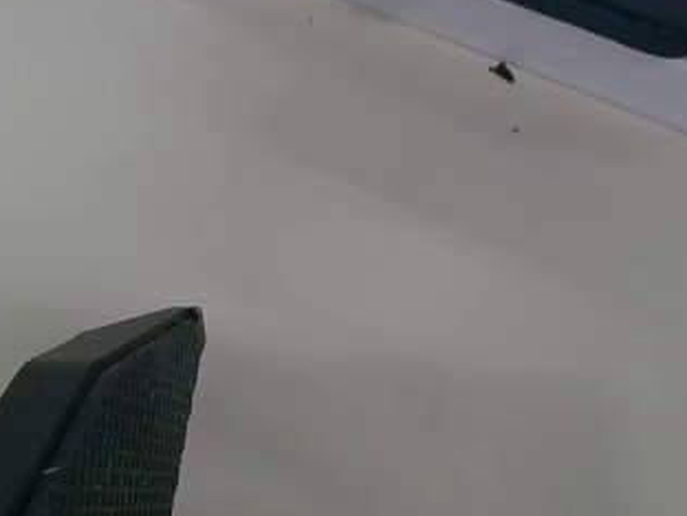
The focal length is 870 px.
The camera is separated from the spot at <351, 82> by 23.7 cm.
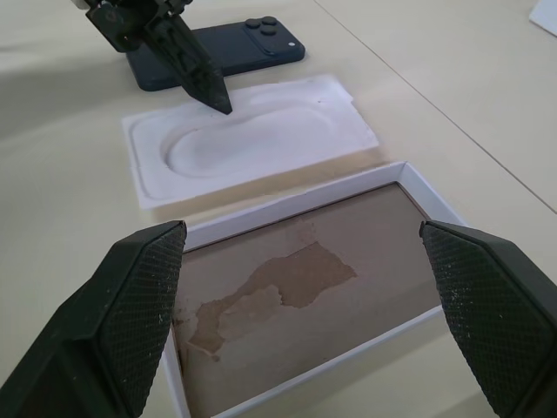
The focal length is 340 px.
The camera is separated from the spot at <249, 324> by 18.3 cm.
